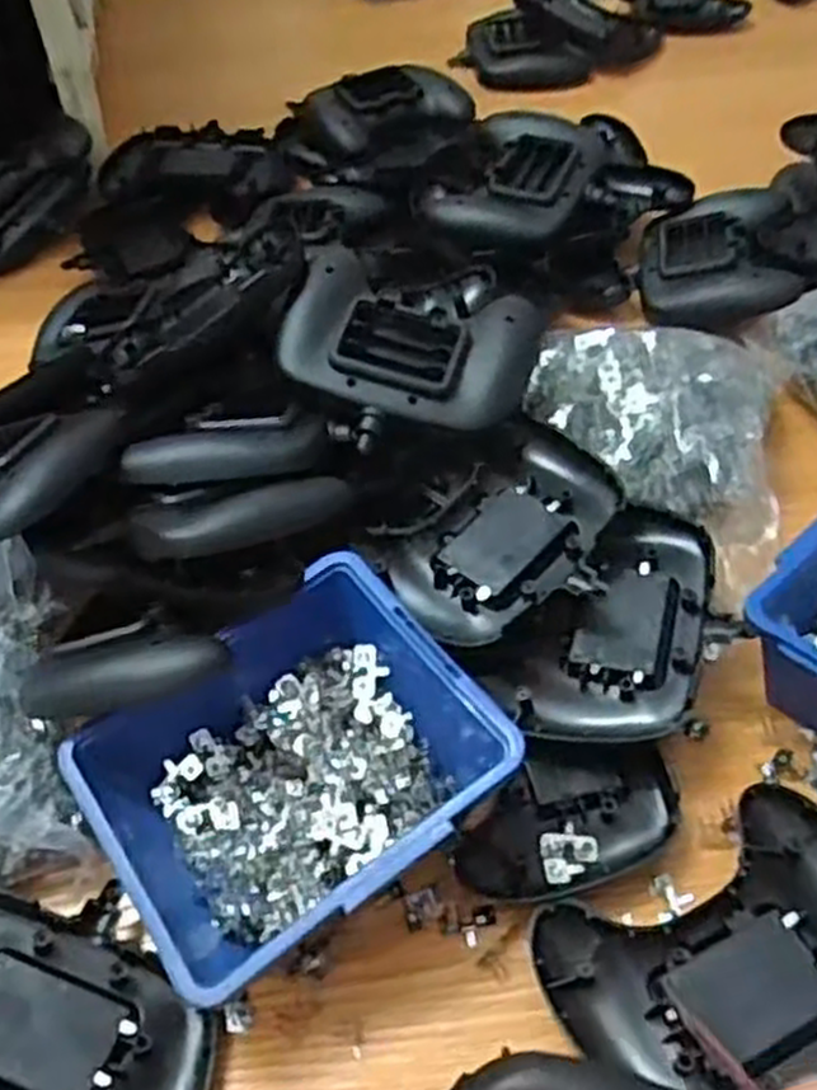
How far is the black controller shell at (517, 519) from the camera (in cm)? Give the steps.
Opposite edges: (420, 624), (600, 461)
Real size ≈ 10.8 cm
Size in pixels = √((600 - 420)² + (624 - 461)²) = 243 px
Focal length ≈ 990 px
Distance from the camera = focal length · real size / size in pixels = 990 · 10.8 / 243 = 44.0 cm
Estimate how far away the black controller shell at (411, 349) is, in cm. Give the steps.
Opposite edges: (287, 311), (529, 378)
Real size ≈ 12.1 cm
Size in pixels = √((529 - 287)² + (378 - 311)²) = 251 px
Distance from the camera = focal length · real size / size in pixels = 990 · 12.1 / 251 = 47.7 cm
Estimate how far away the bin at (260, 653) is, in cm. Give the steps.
Opposite edges: (124, 890), (448, 655)
Real size ≈ 15.3 cm
Size in pixels = √((448 - 124)² + (890 - 655)²) = 400 px
Distance from the camera = focal length · real size / size in pixels = 990 · 15.3 / 400 = 37.9 cm
